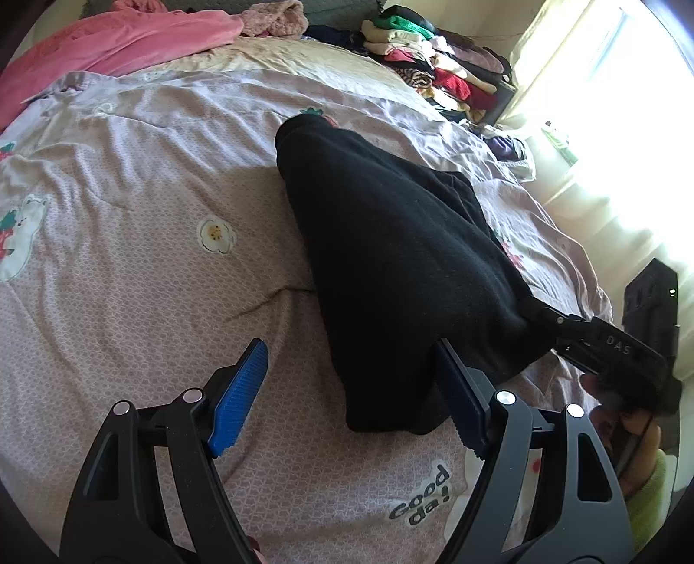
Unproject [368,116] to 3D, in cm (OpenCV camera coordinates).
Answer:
(3.2, -22.9, 33.3)

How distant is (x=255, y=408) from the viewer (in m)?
0.116

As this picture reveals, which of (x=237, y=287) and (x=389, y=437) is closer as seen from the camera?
(x=389, y=437)

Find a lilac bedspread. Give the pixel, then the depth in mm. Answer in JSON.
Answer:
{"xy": [130, 269], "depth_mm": 129}

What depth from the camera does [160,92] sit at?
223 millimetres

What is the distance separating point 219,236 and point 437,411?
0.172m

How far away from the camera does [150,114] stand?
0.673 ft

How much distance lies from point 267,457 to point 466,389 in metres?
0.094

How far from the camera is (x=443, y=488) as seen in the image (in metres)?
0.114

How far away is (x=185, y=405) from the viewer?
0.064 meters

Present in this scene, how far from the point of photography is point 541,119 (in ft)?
3.765

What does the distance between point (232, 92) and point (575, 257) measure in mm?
649

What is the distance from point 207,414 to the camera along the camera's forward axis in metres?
0.066

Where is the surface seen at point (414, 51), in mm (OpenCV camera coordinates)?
(392, -1294, 1093)

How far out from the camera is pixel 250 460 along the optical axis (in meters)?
0.098

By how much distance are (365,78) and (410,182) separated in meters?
0.788

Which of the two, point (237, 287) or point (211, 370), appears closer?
point (211, 370)

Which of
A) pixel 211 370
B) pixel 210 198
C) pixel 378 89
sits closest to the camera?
pixel 211 370

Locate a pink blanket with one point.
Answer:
(113,44)
